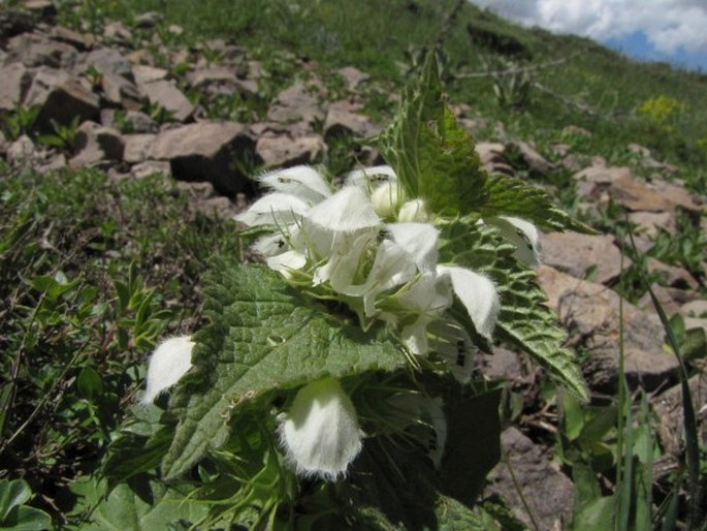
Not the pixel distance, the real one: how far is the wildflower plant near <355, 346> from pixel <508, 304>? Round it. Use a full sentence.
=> Between the wildflower plant near <355, 346> and pixel <508, 304>, the distance is 3 centimetres.
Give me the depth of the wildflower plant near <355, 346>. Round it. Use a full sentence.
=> From where the picture was taken, the wildflower plant near <355, 346> is about 16 centimetres away.
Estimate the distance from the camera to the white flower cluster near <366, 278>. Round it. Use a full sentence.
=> Looking through the camera, the white flower cluster near <366, 278> is about 16 centimetres away.
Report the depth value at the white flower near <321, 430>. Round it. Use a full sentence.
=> In camera coordinates, the white flower near <321, 430> has a depth of 15 centimetres.
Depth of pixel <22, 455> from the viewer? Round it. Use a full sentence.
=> Seen from the camera, pixel <22, 455> lies at a depth of 22 centimetres.
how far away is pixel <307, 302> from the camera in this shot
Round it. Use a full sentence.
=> The depth at pixel <307, 302> is 17 centimetres.
